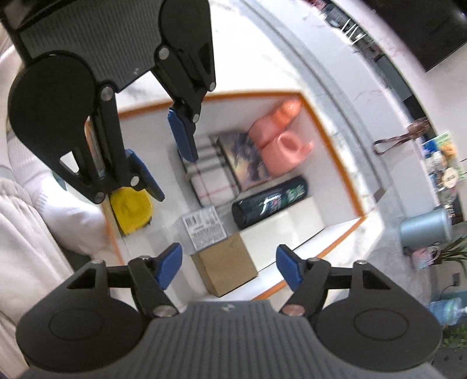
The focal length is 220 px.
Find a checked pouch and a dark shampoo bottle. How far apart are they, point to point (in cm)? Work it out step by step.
Checked pouch: pixel (207, 181), depth ≈ 30.9 cm
Dark shampoo bottle: pixel (270, 201), depth ≈ 31.9 cm
Gap across the image ≈ 9.6 cm
Depth gap = 31.9 − 30.9 = 1.0 cm
Total distance = √(gap across the image² + depth gap²) = √(9.6² + 1.0²) = 9.7 cm
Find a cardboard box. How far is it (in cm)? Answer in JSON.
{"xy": [225, 267], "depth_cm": 25.2}
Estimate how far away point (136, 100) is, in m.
0.32
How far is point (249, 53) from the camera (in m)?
0.47
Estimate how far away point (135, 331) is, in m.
0.04
